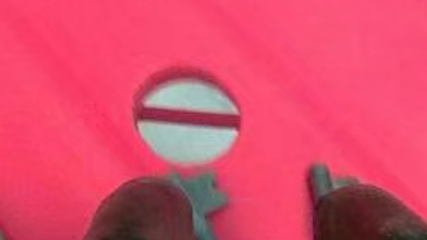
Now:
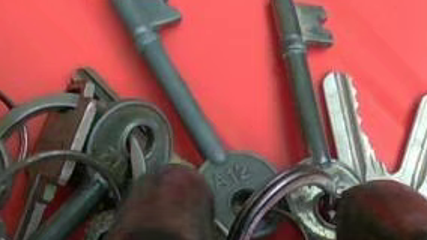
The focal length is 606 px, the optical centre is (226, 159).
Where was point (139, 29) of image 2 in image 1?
[193, 220]
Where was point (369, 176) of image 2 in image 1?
out of view
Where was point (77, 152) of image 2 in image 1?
out of view
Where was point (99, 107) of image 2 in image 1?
out of view
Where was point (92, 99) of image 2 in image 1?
out of view
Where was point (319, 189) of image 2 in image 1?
out of view
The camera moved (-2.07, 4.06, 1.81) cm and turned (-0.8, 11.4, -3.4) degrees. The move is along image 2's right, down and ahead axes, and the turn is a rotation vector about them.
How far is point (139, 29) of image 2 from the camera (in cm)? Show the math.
Same point in image 1: (193, 220)
Lens distortion: small
Without the rotation = (193, 220) rotated by (0.8, -11.4, 3.4) degrees = (66, 207)
Parallax in y = 207 - 29 = 178 px
Pixels from centre = 207 - 159 = 48 px
Depth = (focal length * move down - pixels from centre * move ahead) / parallax = (606 * 4.06 - 48 * 1.81) / 178 = (2460.36 - 86.88) / 178 = 2373.48 / 178 = 13.3 cm
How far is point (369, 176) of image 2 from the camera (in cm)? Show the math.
Same point in image 1: out of view, so can't triangulate
Depth by eye ≈ 13.0 cm
